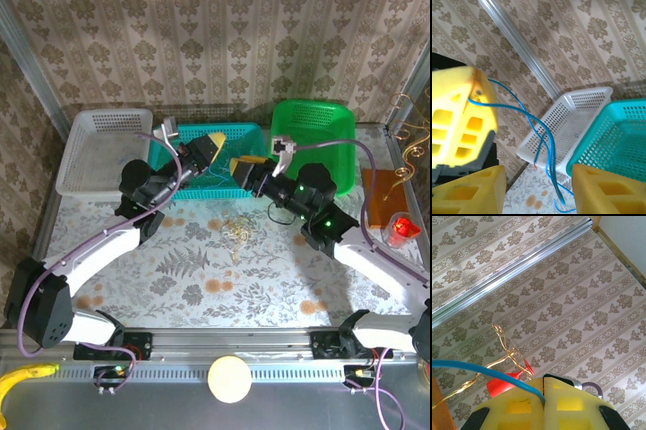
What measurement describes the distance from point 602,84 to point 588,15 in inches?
10.26

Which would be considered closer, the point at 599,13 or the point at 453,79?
the point at 453,79

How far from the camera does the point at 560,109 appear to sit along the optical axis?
76.5 cm

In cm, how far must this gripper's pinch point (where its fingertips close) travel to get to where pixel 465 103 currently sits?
5.5

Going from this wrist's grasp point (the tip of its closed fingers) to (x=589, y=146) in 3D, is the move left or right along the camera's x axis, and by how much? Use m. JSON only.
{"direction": "right", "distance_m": 0.134}

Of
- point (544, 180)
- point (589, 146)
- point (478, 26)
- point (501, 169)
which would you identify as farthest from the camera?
point (478, 26)

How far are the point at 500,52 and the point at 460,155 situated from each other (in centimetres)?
70.5

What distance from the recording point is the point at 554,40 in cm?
66.3

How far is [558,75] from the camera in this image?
801 millimetres

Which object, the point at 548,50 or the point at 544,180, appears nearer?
the point at 544,180

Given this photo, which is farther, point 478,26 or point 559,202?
point 478,26

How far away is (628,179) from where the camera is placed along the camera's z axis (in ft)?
0.237

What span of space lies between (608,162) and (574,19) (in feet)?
1.454

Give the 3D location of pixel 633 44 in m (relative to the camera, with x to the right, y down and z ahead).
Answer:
(0.267, -0.177, 0.490)

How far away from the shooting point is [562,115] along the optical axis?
30.27 inches

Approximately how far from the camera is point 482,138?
0.366ft

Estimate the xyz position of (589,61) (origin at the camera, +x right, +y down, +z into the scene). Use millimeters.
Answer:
(181, -167, 630)

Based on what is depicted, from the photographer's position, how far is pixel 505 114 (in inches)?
29.87

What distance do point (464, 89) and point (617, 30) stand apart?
52.1 centimetres

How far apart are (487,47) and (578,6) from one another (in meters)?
0.395

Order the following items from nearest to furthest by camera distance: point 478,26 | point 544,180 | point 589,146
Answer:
point 589,146 < point 544,180 < point 478,26

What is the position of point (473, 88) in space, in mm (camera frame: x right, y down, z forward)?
(-36, -10, 94)

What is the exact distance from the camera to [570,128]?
2.391 feet

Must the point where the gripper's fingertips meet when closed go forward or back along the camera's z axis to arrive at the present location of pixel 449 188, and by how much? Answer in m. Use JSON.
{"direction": "back", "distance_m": 0.026}

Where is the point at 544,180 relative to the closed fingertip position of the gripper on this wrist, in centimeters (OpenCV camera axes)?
(1.8, 21.6, 50.4)

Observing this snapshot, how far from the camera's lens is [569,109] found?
0.786m

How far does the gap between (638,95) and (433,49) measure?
0.745 metres
